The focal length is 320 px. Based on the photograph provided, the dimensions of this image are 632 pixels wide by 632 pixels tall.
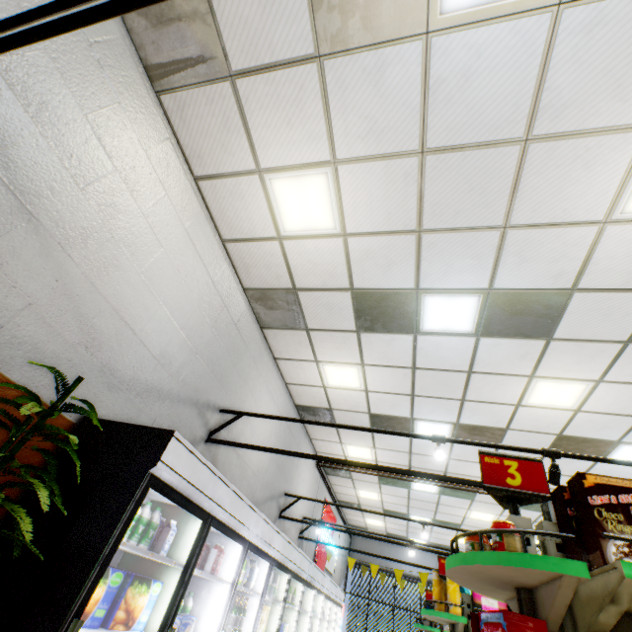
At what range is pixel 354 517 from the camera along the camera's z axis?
13695 mm

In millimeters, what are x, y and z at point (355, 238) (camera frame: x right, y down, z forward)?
(501, -970, 3955)

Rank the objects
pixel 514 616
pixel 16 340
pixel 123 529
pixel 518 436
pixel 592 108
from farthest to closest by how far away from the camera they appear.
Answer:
1. pixel 518 436
2. pixel 592 108
3. pixel 16 340
4. pixel 123 529
5. pixel 514 616

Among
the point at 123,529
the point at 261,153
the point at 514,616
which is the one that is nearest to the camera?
the point at 514,616

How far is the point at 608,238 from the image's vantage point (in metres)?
3.29

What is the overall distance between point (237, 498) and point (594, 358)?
5.06m

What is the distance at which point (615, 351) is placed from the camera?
4281mm

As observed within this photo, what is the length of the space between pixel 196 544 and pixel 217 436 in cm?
191

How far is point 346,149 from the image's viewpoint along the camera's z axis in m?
3.25

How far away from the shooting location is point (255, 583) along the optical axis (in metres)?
4.08

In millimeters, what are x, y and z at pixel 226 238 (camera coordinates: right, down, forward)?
(-1248, -1083, 4414)

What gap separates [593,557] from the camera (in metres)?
1.38

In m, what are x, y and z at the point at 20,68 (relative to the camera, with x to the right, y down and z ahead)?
(-2.02, -1.69, 2.16)

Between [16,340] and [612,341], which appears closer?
[16,340]

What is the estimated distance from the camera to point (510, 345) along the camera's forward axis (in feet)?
15.2

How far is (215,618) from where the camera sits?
3115 millimetres

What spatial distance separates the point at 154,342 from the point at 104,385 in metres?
0.66

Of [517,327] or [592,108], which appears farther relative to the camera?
[517,327]

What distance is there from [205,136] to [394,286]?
9.56ft

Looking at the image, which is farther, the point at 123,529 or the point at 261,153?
the point at 261,153

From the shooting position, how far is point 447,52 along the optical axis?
8.39ft

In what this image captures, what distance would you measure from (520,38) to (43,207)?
3.80 meters

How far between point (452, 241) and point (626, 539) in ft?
10.1
